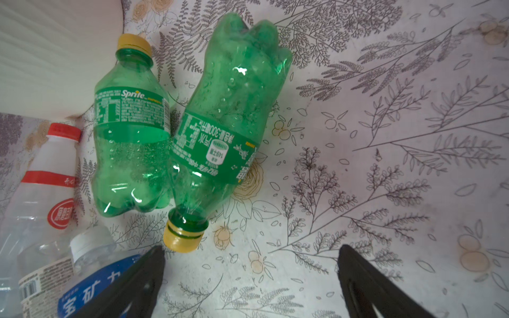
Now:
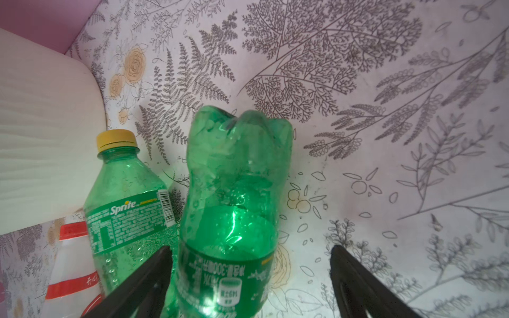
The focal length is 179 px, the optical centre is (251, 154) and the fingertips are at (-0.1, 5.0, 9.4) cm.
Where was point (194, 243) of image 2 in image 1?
[197, 111]
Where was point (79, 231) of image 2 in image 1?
[68, 133]
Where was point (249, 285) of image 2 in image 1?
[232, 154]
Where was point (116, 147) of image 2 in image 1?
[135, 49]
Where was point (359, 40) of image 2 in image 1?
[357, 14]
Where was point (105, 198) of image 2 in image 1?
[118, 83]
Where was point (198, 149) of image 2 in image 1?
[215, 46]
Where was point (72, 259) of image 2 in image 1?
[56, 155]
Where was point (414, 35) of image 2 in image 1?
[395, 18]
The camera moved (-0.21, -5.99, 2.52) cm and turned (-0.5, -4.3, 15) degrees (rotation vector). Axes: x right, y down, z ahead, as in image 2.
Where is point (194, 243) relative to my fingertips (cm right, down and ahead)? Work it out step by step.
In image 1: (197, 111)
Lens distortion: small
Corrected for the turn = (197, 111) rotated by (0.5, 4.3, -15) degrees = (202, 124)
Parallax in y = 124 - 243 = -119 px
Pixels from centre = 124 - 154 = -30 px
Depth = (focal length * move down - pixels from centre * move ahead) / parallax = (179 * (-5.99) - (-30) * 2.52) / (-119) = (-1072.21 - (-75.6)) / (-119) = -996.61 / (-119) = 8.4 cm
Right of the camera: about -2.7 cm
Down from the camera: about 3.9 cm
From the fingertips = (right, down, depth) - fingertips = (-2.7, 3.9, 8.4) - (-0.1, 5.0, 9.4) = (-2.6, -1.1, -1.0) cm
Would closing now pinch that exact spot? maybe
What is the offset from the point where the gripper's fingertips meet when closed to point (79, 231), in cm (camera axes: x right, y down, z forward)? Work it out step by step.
In image 1: (68, 133)
Lens distortion: small, but non-square pixels can throw off triangulation
Depth: about 23.2 cm
Right of the camera: about -22.4 cm
Down from the camera: about 9.4 cm
From the fingertips = (right, down, depth) - fingertips = (-22.4, 9.4, 23.2) - (-0.1, 5.0, 9.4) = (-22.3, 4.4, 13.8) cm
Would closing now pinch that exact spot? no
